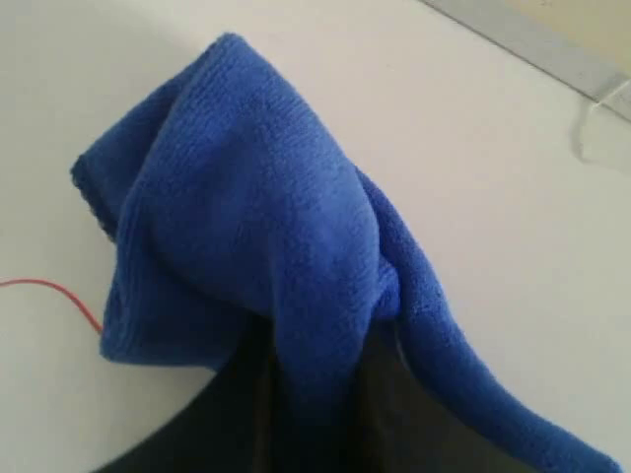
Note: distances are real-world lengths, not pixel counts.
The spot at pixel (442, 195) to the spot at pixel (136, 309), how far?
0.094 m
The spot at pixel (402, 413) to the spot at pixel (80, 221), how far?
0.115 m
The spot at pixel (42, 420) to the spot at pixel (431, 260), how far?
0.119 m
What is the depth value of the spot at pixel (431, 260)?
0.147 m
How far back from the lens is the spot at pixel (407, 364)?
0.115 m
which one closer to camera, the spot at pixel (442, 195) or the spot at pixel (136, 309)?
The spot at pixel (136, 309)
What's the distance to the spot at pixel (80, 221) from the camera position?
0.149 m
